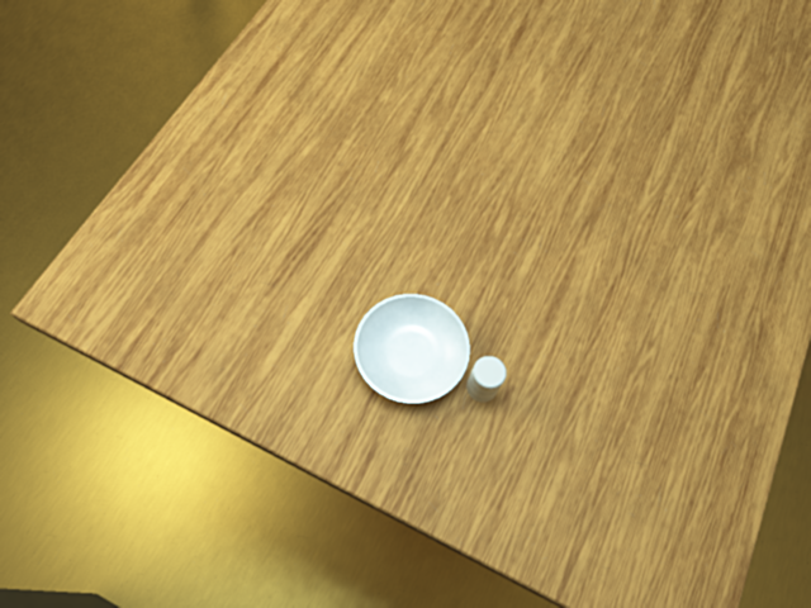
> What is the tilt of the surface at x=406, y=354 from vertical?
90 deg
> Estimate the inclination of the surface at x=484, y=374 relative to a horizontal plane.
1 deg
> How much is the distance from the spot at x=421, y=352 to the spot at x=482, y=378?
3.8 in
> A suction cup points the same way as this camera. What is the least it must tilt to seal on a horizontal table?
24 deg
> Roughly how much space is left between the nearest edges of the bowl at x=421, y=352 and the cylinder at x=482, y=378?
0.3 in
